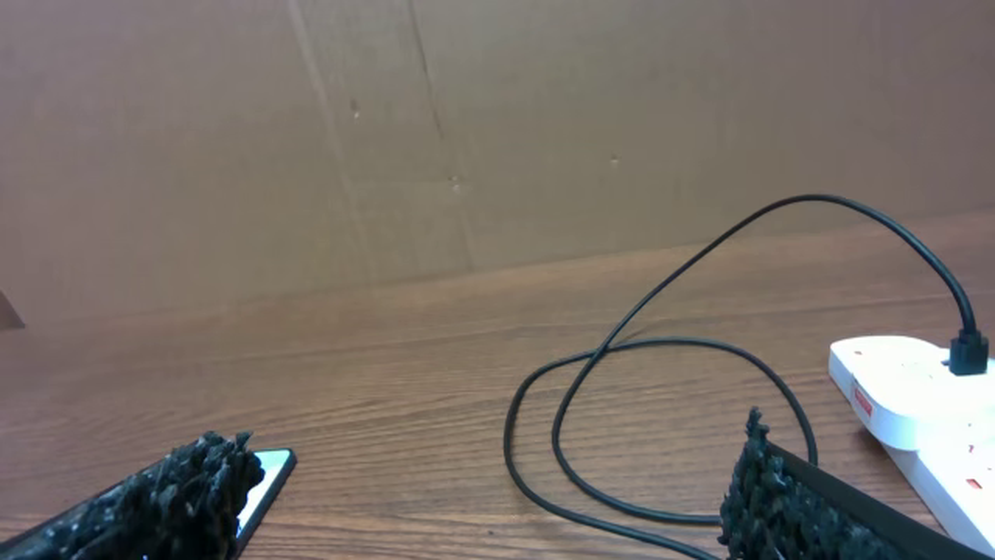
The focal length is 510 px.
How far is the strip located at (918, 395) from the end of the gripper fingers? Measure in centimeters.
=> 27.5 cm.
